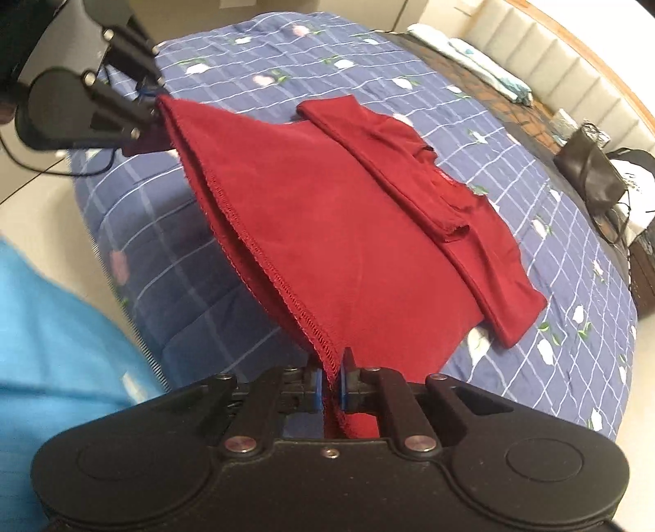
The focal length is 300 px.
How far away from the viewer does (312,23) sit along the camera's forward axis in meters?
0.691

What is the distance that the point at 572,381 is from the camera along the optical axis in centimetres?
40.6

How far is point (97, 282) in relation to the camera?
0.386 metres

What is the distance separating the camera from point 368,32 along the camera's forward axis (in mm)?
798

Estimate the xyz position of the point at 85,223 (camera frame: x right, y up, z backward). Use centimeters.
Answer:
(-38.6, 9.3, -35.9)

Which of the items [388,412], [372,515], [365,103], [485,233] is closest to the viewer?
[372,515]

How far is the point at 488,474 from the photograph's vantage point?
0.043 metres

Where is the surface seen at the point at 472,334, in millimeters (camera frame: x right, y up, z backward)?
(194, -71, -386)

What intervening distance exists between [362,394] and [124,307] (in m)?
0.370

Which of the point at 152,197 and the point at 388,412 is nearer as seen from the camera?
the point at 388,412

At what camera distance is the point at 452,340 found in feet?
1.178

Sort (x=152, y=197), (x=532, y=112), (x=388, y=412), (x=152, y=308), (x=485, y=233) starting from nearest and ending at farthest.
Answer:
(x=388, y=412)
(x=152, y=308)
(x=152, y=197)
(x=485, y=233)
(x=532, y=112)

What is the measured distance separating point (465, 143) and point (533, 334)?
0.448 m

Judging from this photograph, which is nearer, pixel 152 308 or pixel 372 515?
pixel 372 515

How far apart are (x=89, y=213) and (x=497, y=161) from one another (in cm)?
83.5

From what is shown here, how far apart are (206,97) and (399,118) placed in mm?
401

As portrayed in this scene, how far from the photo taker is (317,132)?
17.70 inches

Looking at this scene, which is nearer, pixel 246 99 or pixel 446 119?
pixel 246 99

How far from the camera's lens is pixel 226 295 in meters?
0.321

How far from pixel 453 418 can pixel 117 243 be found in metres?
0.410

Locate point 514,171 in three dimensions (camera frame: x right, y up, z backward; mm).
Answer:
(455, 276, -626)

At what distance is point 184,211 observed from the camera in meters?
0.351

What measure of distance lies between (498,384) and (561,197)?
0.657 m
